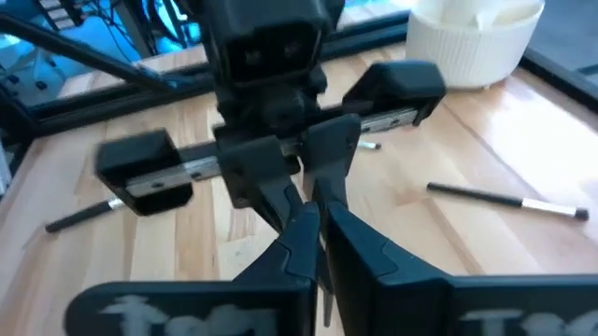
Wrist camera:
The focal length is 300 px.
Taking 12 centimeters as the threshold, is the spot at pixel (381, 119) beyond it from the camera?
Yes.

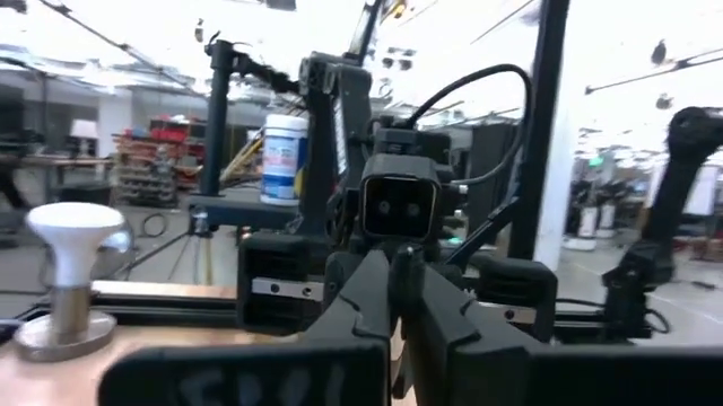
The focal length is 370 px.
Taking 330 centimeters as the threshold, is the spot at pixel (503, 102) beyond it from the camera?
Yes.

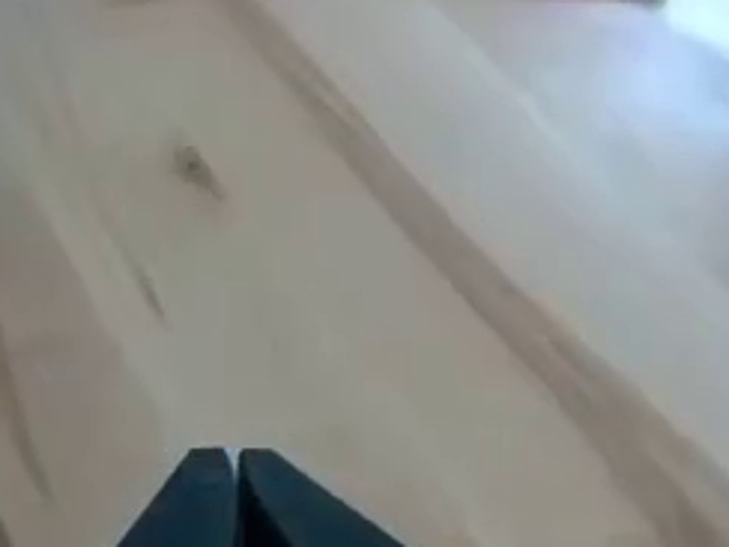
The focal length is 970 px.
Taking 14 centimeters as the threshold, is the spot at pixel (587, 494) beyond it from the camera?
Yes.

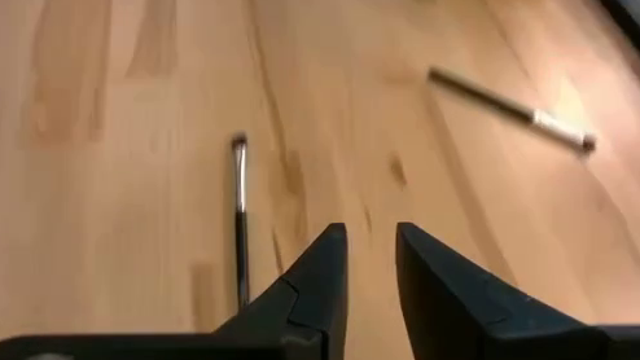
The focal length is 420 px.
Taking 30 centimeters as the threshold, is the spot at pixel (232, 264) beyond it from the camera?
No.

